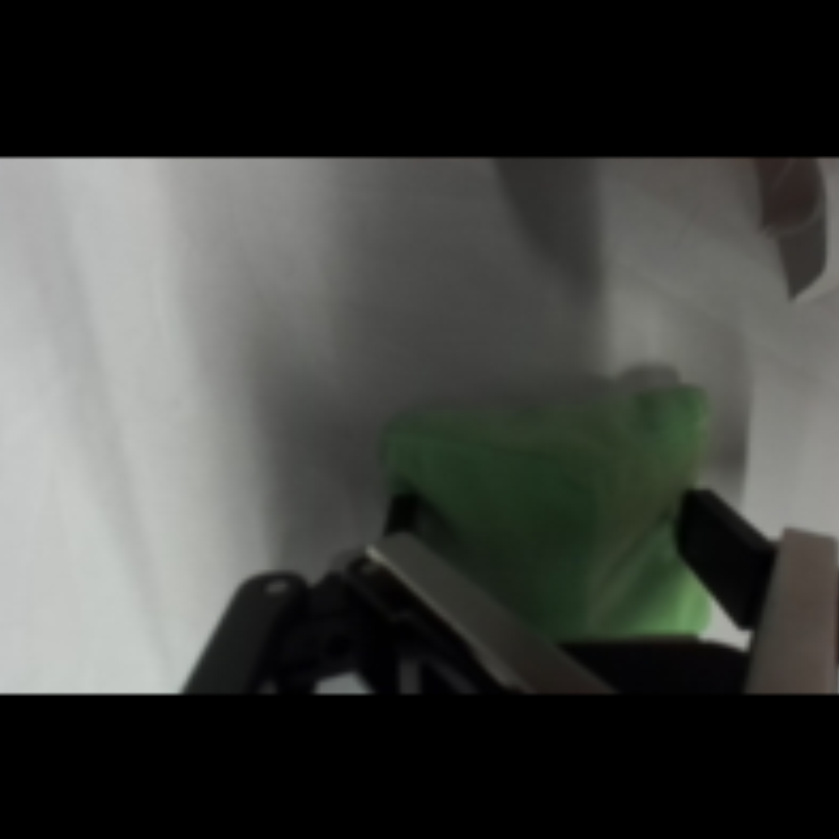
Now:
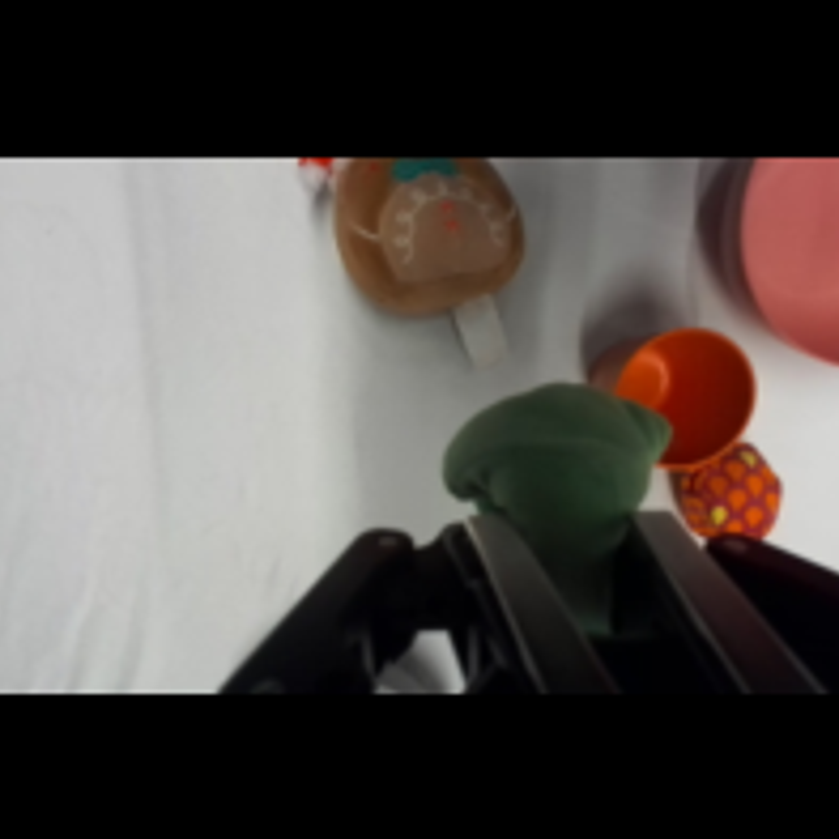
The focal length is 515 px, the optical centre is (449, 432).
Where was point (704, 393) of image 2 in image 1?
out of view
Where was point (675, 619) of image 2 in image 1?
on the gripper
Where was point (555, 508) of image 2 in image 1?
moved
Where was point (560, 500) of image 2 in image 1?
moved
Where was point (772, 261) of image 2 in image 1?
out of view
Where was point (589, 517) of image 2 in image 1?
moved
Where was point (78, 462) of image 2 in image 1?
out of view
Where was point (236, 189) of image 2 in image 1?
out of view
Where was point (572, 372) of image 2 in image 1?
out of view
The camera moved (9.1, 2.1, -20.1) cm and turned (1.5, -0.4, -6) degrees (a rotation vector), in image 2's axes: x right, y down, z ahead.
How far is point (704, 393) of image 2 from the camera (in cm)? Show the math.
Match in image 1: out of view, so can't triangulate
Estimated depth ≈ 32.2 cm
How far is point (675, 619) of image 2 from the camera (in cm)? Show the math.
Match in image 1: it moves with the camera, so can't triangulate
Estimated depth ≈ 8.7 cm
